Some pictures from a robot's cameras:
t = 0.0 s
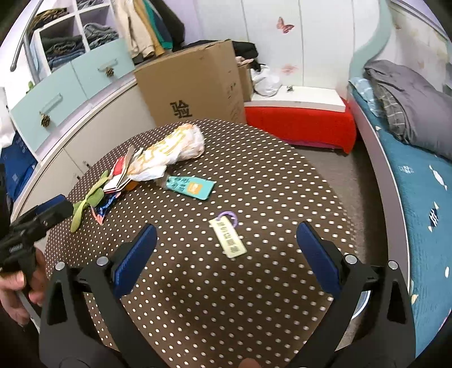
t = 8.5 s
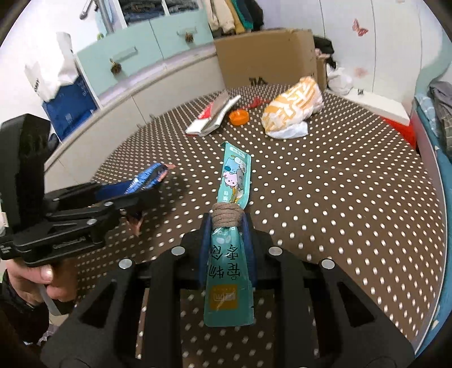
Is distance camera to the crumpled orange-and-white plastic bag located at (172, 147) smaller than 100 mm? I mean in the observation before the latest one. No.
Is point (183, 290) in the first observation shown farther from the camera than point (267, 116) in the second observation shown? No.
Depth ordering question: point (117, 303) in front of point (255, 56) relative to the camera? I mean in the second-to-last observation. Yes.
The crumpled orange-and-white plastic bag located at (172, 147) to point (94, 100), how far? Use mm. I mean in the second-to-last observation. 775
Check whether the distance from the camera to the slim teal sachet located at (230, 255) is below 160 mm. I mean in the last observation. Yes.
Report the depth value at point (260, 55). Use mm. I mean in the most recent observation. 640
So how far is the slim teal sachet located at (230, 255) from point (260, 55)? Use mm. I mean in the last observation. 811
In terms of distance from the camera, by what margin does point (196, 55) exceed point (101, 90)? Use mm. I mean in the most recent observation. 268
